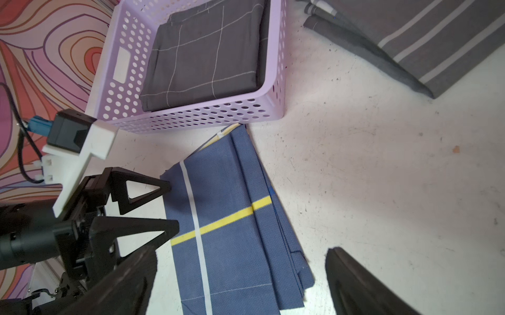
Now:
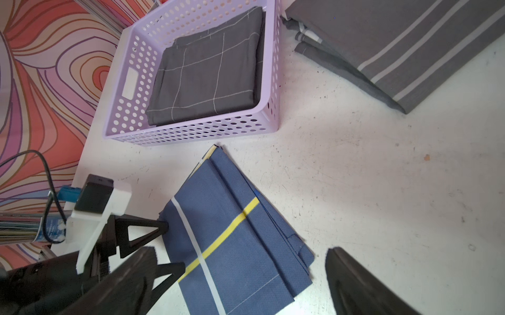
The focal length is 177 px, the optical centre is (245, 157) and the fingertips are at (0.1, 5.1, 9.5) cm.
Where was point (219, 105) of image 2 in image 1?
[218, 88]
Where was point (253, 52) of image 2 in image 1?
[256, 27]
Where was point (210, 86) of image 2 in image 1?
[208, 67]
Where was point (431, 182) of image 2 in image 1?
[459, 178]
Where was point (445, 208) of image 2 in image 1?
[475, 208]
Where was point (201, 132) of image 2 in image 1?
[199, 119]
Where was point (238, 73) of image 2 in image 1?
[239, 52]
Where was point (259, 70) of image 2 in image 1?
[263, 48]
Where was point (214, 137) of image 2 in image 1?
[212, 125]
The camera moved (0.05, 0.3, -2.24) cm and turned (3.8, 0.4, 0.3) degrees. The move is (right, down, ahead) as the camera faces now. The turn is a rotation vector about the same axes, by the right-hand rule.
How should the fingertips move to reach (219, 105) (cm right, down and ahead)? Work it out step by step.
In image 1: (218, 88)
Lens distortion: small
Without the rotation = (218, 88) rotated by (-3.8, -0.4, -0.3) degrees = (217, 101)
Parallax in y = 101 - 105 = -4 px, too small to triangulate
Depth ~ 27.2 cm
Right of the camera ~ -3.9 cm
Down from the camera ~ -7.5 cm
Offset = (right, down, depth) - fingertips = (-3.9, -7.5, 27.2) - (0.1, 5.1, 9.5) = (-4.0, -12.6, 17.7) cm
Between the fingers? no
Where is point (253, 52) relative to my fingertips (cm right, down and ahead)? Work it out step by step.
In image 1: (256, 27)
Lens distortion: small
Without the rotation = (256, 27) rotated by (-3.8, -0.4, -0.3) degrees = (254, 44)
Parallax in y = 44 - 52 = -8 px, too small to triangulate
Depth ~ 26.8 cm
Right of the camera ~ 1.2 cm
Down from the camera ~ -14.9 cm
Offset = (right, down, depth) - fingertips = (1.2, -14.9, 26.8) - (0.1, 5.1, 9.5) = (1.1, -20.0, 17.3) cm
Between the fingers? no
